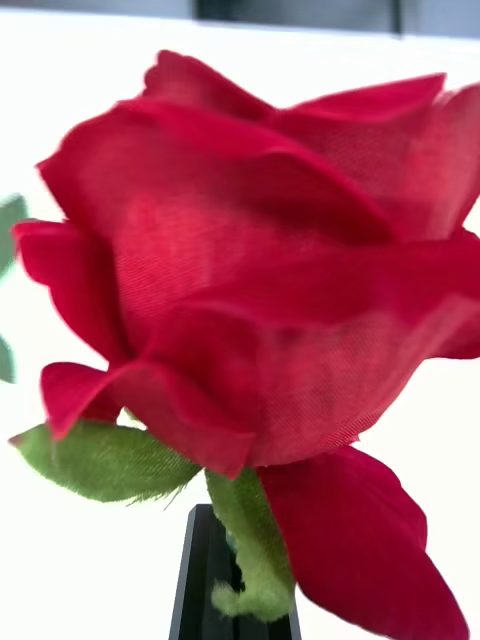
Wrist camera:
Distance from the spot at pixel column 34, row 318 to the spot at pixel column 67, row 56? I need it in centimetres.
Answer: 19.3 centimetres
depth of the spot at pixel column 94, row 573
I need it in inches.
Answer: 10.6 inches
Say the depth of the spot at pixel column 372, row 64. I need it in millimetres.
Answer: 303 millimetres
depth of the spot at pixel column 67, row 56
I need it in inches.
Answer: 11.2 inches
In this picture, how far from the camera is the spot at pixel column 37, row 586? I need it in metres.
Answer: 0.266 metres
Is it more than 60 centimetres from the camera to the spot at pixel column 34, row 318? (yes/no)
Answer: no
